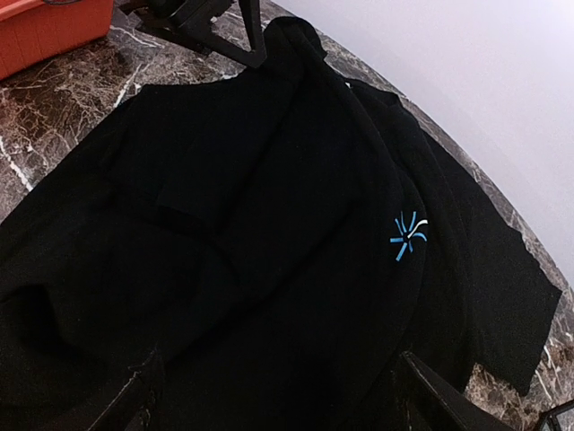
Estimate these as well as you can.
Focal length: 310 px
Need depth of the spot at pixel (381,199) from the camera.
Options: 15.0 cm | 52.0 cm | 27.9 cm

27.9 cm

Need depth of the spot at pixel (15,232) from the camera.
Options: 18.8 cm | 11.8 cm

18.8 cm

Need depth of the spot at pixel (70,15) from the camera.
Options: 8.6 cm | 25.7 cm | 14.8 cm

25.7 cm

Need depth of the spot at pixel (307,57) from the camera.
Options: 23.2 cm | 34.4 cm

34.4 cm

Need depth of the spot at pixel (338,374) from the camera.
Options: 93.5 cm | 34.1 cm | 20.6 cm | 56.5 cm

20.6 cm

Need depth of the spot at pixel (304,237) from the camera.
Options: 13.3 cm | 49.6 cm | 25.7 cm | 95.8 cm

25.7 cm

